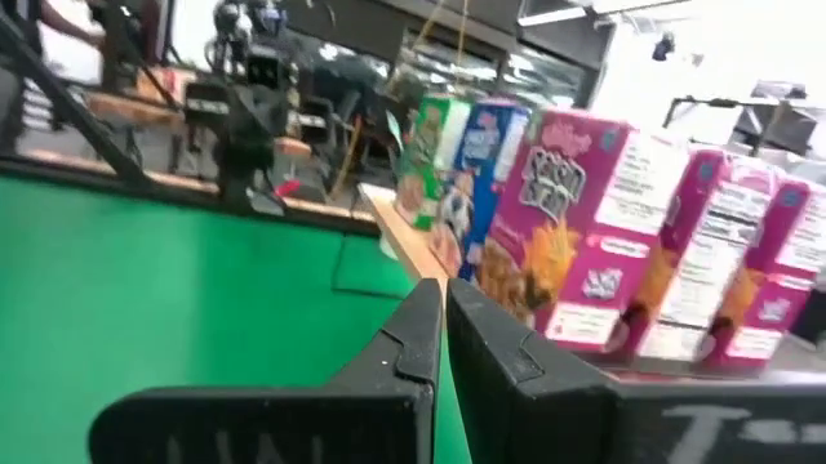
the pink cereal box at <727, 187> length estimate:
11 centimeters
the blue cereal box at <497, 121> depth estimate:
28 centimeters
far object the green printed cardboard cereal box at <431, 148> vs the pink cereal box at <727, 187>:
The green printed cardboard cereal box
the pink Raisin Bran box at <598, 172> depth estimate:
19 centimeters
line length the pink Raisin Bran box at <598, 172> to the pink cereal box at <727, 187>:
7 centimeters
